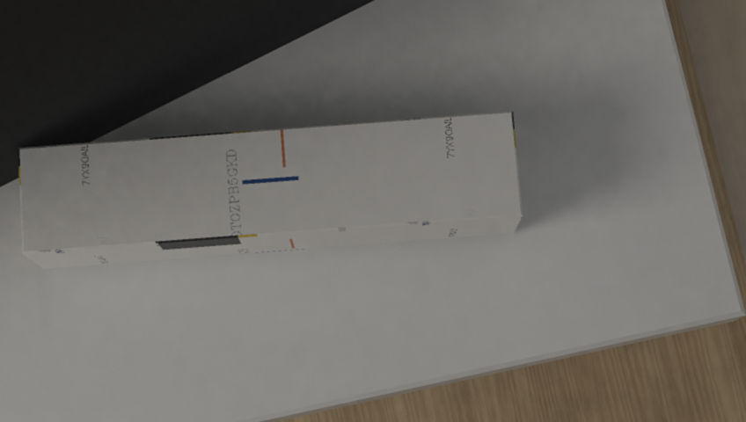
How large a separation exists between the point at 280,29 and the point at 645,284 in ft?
0.60

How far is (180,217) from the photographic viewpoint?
2.132ft

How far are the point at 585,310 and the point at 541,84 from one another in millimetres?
98

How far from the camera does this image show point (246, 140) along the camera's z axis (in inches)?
25.80

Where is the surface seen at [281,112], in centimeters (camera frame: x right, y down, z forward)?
(-3.9, -4.2, 70.3)

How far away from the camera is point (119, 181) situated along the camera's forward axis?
652 mm

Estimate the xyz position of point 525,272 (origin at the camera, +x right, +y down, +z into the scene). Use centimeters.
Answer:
(6.3, 2.5, 69.2)

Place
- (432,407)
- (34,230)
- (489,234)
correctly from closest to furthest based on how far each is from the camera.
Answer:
(34,230) < (489,234) < (432,407)

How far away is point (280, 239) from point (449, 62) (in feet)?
0.36

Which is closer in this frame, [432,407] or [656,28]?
[656,28]

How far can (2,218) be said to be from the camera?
69.5cm

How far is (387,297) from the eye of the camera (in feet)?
2.26

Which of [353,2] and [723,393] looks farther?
[723,393]

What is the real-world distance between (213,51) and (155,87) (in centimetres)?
2.9

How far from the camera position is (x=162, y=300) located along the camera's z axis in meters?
0.69

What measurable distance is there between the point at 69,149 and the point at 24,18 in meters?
0.13

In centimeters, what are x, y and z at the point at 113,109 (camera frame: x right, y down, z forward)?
(-10.5, -4.1, 67.4)

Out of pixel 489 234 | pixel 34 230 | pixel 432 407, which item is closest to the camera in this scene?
pixel 34 230

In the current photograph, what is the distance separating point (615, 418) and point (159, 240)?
0.83 metres

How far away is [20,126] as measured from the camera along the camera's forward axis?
0.63 m

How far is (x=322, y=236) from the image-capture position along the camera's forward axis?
66.2cm

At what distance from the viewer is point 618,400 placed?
1.41 metres

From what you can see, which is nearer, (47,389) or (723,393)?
(47,389)
